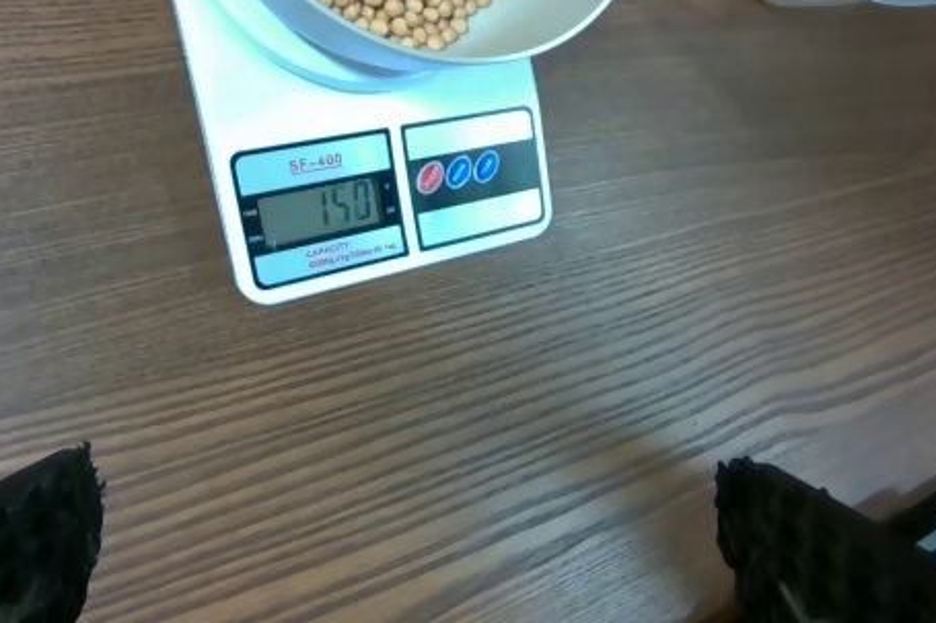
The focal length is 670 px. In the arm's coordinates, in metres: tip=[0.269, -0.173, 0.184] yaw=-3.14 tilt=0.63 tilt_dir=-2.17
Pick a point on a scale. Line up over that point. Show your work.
Scale: at (379, 163)
Where the gripper would land: (239, 357)
Error right in the image ≈ 0.053 m
Error up in the image ≈ 0.082 m
Image right, in the arm's axes = (cos(yaw), sin(yaw)) = (cos(-3.14), sin(-3.14)) = (-1.000, -0.002)
Image up, in the arm's axes = (-sin(yaw), cos(yaw)) = (0.002, -1.000)
Move = error right × image right + error up × image up = 0.053 × (-1.000, -0.002) + 0.082 × (0.002, -1.000) = (-0.053, -0.082) m
New position = tip + move = (0.269, -0.173) + (-0.053, -0.082) = (0.216, -0.255) m
Length of the move = √((-0.053)² + (-0.082)²) = 0.098 m
Already lined up (within 0.02 m)? 0.098 ≥ 0.02, so no
